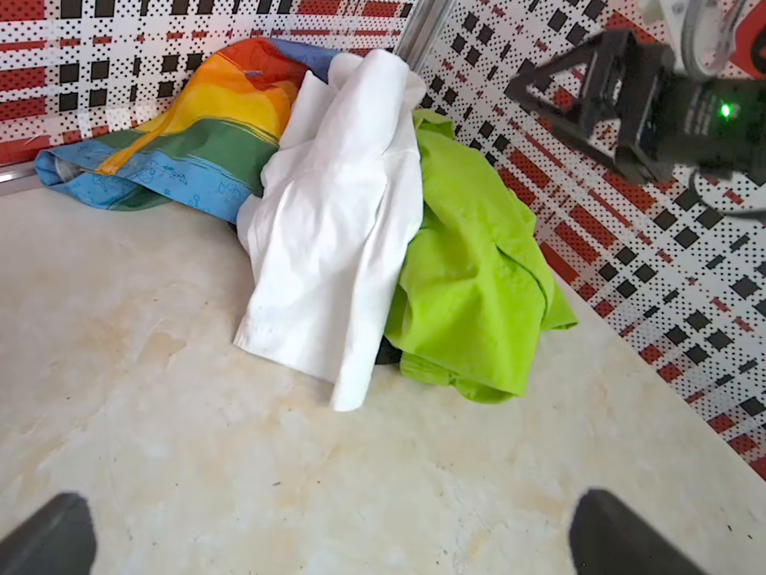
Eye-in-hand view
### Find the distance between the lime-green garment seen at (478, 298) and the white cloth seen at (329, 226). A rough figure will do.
approximately 14 cm

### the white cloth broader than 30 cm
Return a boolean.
false

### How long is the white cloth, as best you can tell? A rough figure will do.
approximately 29 cm

